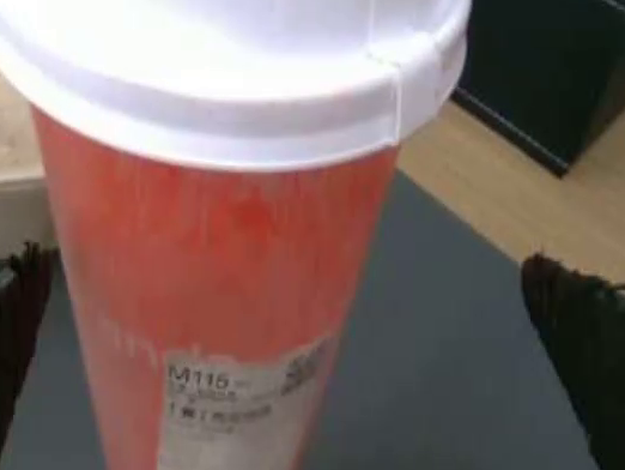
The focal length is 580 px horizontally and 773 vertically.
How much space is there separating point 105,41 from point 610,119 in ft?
1.38

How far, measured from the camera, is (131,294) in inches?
4.15

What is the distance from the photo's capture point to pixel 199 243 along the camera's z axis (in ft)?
0.31

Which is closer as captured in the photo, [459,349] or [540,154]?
[459,349]

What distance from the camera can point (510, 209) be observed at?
0.37 meters

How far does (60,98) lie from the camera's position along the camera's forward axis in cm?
8.1

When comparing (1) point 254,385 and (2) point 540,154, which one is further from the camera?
(2) point 540,154

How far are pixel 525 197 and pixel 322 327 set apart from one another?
0.956 ft

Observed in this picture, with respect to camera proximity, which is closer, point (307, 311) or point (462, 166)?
point (307, 311)

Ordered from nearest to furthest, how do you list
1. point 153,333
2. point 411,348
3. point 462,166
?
point 153,333 → point 411,348 → point 462,166

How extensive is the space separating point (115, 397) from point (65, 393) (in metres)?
0.14

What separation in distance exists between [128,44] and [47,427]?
19.9cm

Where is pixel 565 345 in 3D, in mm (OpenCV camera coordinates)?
(49, 16, 119)

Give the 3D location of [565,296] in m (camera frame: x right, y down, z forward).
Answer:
(0.049, 0.009, 0.119)

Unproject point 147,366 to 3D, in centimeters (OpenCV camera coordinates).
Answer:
(-3.4, 2.0, 11.7)

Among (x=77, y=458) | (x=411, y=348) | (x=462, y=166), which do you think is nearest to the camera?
(x=77, y=458)

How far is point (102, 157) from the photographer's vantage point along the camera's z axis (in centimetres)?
8.9

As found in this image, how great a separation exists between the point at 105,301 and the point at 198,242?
29 millimetres

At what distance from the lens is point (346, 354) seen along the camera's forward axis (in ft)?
0.94

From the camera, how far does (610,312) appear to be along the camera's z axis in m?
0.11

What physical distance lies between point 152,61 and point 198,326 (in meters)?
0.04

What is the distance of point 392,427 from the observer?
26.6 centimetres

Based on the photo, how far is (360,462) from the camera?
9.99 inches
